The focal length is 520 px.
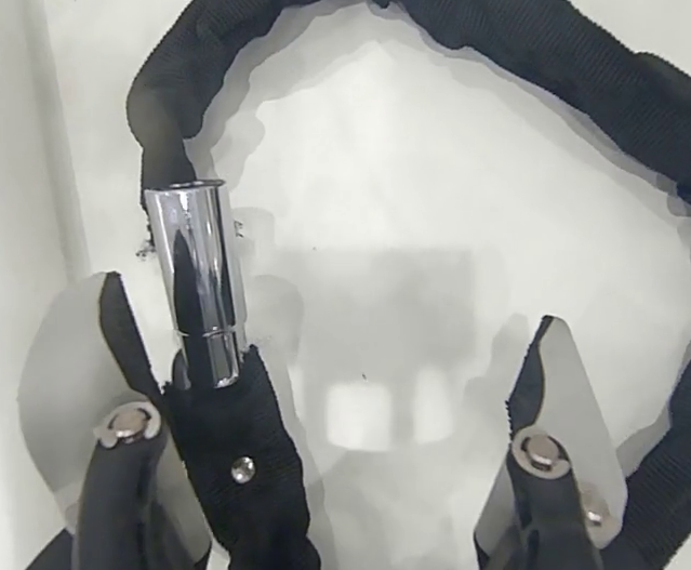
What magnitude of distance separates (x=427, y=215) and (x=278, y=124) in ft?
0.18

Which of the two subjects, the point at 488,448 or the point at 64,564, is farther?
the point at 488,448

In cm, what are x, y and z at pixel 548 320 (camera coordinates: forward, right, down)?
(12.0, 4.7, 0.8)

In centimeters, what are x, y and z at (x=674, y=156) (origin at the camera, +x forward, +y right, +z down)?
(13.8, 8.7, -3.4)

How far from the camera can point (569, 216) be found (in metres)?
0.15

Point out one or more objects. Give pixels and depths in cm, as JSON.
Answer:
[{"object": "shiny metal tube", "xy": [191, 277], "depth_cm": 11.9}]

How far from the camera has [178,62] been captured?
14.8cm

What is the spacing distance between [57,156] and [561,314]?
0.17 m

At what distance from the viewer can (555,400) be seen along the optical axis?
99mm

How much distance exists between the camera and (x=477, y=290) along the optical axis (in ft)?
0.50

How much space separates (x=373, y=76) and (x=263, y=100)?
0.116 ft

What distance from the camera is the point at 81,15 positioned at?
0.583ft

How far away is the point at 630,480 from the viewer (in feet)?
0.44

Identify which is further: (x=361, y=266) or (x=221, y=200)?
(x=361, y=266)

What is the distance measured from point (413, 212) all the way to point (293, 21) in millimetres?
75

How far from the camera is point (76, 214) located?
16.4cm

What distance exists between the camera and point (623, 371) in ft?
0.48

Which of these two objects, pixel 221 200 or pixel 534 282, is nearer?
pixel 221 200
